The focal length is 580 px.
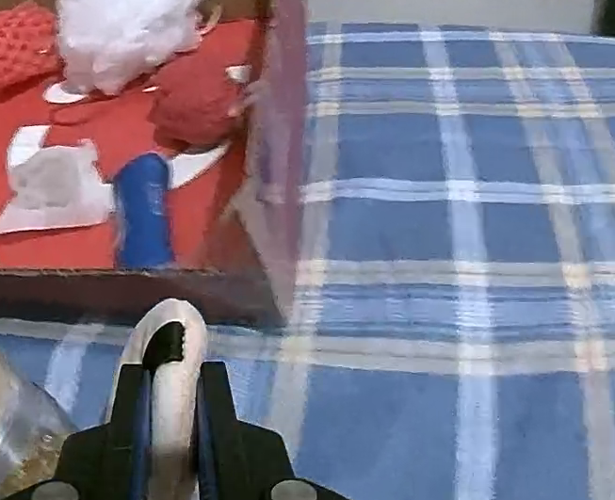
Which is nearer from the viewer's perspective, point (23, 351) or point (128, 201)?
point (23, 351)

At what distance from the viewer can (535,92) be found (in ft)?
1.021

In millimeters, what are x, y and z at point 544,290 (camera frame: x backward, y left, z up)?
(-220, -96, -16)

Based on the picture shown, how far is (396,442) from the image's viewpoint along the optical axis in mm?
184

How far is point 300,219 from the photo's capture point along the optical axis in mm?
253

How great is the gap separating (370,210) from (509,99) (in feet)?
0.400

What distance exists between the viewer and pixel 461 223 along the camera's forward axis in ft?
0.812

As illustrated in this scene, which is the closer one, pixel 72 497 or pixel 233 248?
pixel 72 497

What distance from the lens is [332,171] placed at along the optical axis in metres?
0.276

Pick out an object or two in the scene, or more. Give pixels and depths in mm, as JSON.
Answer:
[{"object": "flat white pouch", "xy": [54, 192], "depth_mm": 254}, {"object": "blue cylinder", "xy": [144, 213], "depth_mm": 240}]

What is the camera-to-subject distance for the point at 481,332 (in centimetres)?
21.0

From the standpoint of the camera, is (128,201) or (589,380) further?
(128,201)

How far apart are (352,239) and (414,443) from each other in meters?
0.094

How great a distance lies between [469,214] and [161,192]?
0.137 metres

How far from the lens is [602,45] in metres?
0.342

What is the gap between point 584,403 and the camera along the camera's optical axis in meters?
0.185

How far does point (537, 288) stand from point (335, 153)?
0.391 ft

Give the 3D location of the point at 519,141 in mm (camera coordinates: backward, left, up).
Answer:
(-283, -111, 53)
